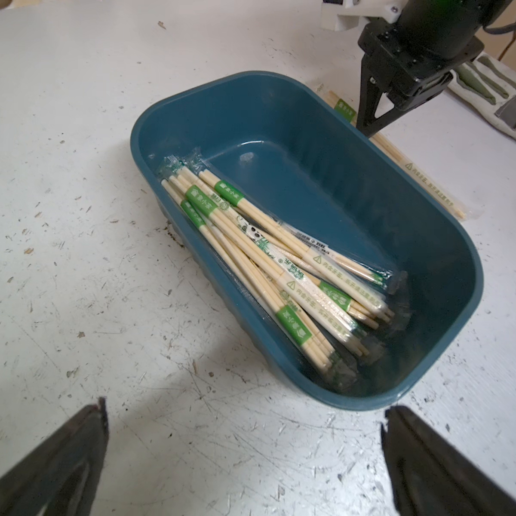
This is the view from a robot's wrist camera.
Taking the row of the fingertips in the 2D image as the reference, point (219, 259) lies above it.
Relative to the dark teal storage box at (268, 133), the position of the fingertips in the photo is lower.
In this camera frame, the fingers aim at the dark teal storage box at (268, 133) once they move up.
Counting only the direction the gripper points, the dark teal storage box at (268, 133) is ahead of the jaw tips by 274mm.
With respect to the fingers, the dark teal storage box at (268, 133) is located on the right.
